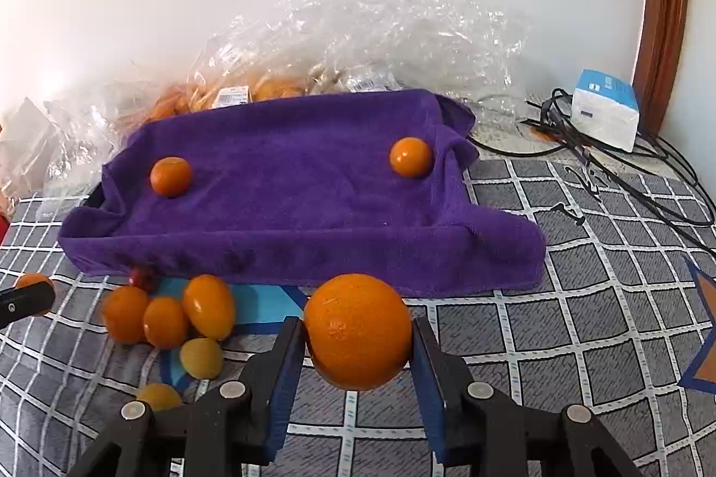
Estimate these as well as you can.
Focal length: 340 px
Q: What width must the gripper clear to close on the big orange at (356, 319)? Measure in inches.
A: 1.3 in.
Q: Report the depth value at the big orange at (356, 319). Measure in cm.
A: 9.9 cm.
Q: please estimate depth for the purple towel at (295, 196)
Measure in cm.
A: 26.4 cm.
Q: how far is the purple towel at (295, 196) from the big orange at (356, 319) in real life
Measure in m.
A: 0.181 m.
